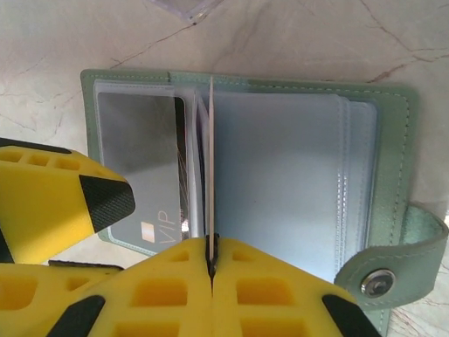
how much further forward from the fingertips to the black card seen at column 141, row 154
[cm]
8.9

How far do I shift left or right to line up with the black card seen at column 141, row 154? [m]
left by 0.036

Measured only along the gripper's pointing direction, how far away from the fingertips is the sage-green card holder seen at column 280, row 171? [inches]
1.9

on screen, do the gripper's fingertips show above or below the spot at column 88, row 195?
below

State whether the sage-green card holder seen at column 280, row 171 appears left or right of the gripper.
right

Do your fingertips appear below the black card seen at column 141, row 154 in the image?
yes

